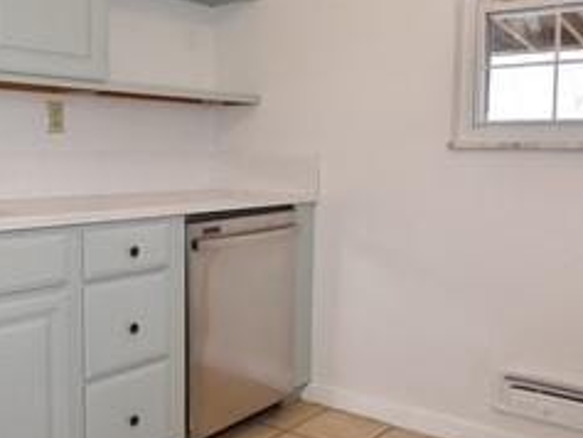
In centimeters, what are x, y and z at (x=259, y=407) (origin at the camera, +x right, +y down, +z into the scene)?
(-13, 74, 283)

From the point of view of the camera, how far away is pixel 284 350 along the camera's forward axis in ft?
9.66

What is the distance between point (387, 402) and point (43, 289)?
153 cm

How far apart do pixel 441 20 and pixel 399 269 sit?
0.96 meters

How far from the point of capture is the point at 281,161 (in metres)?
3.10

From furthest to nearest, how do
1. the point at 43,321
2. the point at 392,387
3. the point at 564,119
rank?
the point at 392,387, the point at 564,119, the point at 43,321

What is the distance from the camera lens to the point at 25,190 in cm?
262

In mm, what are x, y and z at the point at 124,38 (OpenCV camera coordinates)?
(-701, -754, 2929)

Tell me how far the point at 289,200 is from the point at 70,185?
870 millimetres

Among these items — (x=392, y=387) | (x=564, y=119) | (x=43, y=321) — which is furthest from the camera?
(x=392, y=387)

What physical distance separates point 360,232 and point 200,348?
824mm

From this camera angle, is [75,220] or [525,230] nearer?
[75,220]

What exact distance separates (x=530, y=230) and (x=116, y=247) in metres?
1.42

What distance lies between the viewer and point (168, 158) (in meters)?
3.17

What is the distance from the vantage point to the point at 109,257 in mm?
2198

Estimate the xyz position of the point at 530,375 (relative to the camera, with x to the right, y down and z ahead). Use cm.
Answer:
(84, 55, 256)

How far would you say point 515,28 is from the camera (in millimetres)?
2568

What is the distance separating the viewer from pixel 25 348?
1.99m

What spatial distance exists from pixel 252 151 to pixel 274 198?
1.36ft

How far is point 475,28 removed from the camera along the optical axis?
2.60 meters

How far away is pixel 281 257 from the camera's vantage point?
287cm

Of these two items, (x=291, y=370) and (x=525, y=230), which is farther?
(x=291, y=370)

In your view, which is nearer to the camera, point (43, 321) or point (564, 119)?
point (43, 321)
